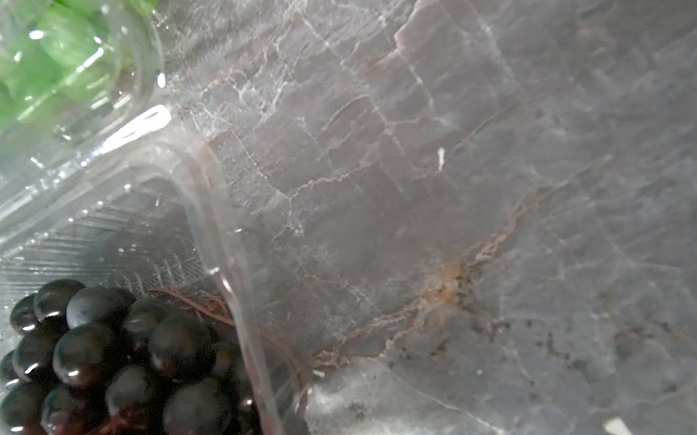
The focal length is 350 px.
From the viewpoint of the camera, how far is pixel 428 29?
4.81 inches

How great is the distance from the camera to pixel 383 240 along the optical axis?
0.397 feet

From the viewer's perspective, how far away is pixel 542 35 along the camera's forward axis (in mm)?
115

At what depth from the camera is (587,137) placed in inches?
4.37

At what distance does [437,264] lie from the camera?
117 millimetres

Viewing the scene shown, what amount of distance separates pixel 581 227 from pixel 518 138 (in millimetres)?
29

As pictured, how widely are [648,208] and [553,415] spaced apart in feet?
0.193

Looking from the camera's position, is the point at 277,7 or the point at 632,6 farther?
the point at 277,7

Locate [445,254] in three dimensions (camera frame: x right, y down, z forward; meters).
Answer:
(0.030, 0.011, 0.117)

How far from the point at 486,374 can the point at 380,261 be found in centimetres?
4.6

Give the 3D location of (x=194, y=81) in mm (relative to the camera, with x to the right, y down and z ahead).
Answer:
(-64, -51, 141)

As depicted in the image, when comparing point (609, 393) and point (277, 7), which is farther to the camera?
point (277, 7)

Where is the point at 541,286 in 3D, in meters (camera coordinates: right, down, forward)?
(0.055, 0.019, 0.110)

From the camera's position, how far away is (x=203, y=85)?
140mm

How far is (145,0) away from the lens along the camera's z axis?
0.134 meters

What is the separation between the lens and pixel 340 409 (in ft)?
0.395

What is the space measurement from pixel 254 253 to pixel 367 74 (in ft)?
0.234

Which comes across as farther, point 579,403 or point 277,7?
point 277,7

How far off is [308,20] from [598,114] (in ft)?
0.308

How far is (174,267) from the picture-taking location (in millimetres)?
139

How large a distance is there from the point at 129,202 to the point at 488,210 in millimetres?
142
